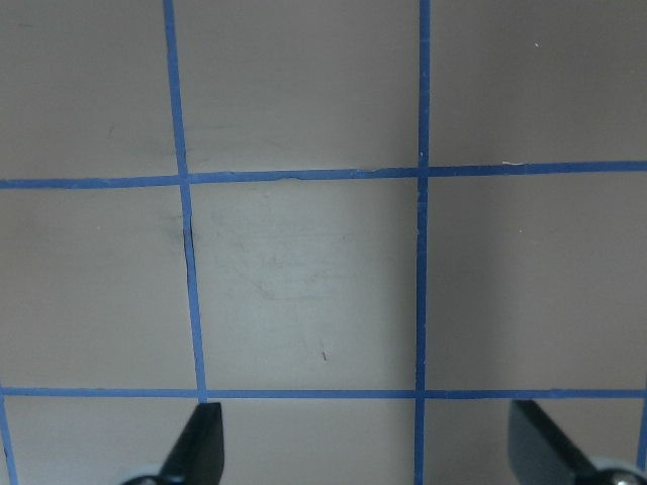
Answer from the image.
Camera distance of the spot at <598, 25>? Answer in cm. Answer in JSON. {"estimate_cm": 42.3}
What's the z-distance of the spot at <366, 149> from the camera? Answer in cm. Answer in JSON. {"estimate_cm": 45.7}
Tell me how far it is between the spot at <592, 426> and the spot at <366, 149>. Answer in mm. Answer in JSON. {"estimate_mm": 383}
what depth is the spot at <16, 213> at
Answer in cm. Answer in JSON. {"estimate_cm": 49.0}
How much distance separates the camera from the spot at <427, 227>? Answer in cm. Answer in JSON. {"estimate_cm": 46.9}
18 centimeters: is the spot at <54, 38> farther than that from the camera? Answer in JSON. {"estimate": true}
